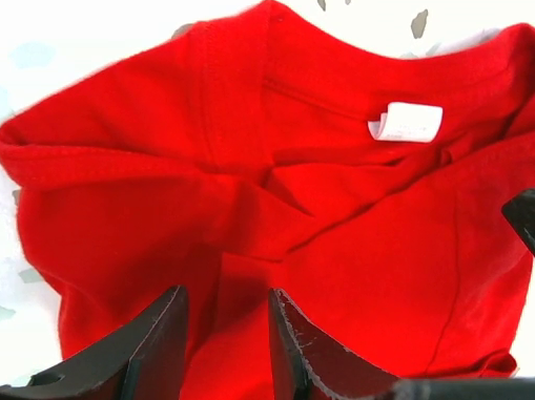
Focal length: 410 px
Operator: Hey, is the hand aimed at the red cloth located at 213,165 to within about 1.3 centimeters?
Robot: No.
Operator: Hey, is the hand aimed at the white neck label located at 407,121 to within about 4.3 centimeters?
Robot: No.
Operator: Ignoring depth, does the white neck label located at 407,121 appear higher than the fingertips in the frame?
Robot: Yes.
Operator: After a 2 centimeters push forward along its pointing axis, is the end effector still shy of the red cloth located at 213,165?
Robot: Yes.
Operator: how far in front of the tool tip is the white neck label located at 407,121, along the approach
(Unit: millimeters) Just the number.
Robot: 67
